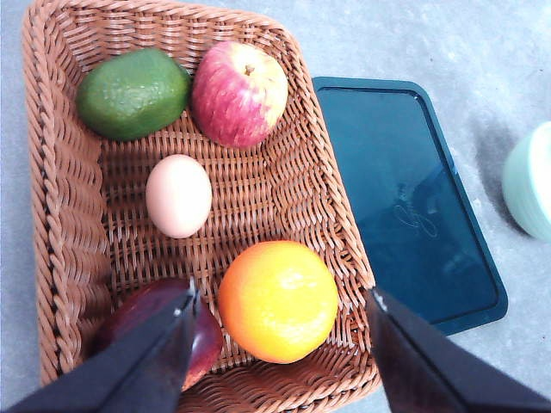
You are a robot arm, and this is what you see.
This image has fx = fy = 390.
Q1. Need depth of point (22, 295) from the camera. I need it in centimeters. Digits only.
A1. 24.7

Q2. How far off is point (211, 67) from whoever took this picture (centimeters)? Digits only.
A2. 27.5

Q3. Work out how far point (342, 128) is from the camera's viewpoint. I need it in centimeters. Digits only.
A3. 40.0

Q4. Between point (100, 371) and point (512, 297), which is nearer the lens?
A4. point (100, 371)

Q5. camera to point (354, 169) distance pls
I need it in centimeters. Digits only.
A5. 38.7

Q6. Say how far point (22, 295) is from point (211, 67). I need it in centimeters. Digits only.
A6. 19.3

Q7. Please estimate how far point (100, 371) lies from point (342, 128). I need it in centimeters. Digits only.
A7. 35.3

